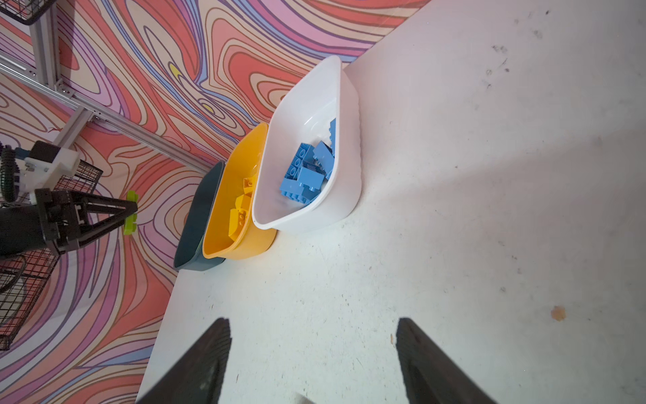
(1) What distance separates the spot at pixel column 417, row 276 from the camera in inches? Use a full sentence.
Solution: The spot at pixel column 417, row 276 has a depth from the camera of 7.9 in.
(2) How far does the camera sit from the spot at pixel column 344, row 54 in inches? Use a full sentence.
Solution: The depth at the spot at pixel column 344, row 54 is 17.5 in.
(3) Which is farther out, the spot at pixel column 522, row 41 or the spot at pixel column 392, row 93? Use a full sentence.
Solution: Of the spot at pixel column 522, row 41 and the spot at pixel column 392, row 93, the more distant from the viewpoint is the spot at pixel column 392, row 93.
(4) Along the viewing direction, how far away is the spot at pixel column 552, row 156 in inches? Use a full sentence.
Solution: The camera sees the spot at pixel column 552, row 156 at a depth of 6.5 in.
(5) depth of the spot at pixel column 410, row 210
(Unit: inches) Use a full sentence.
Solution: From where the picture was taken, the spot at pixel column 410, row 210 is about 8.9 in away.
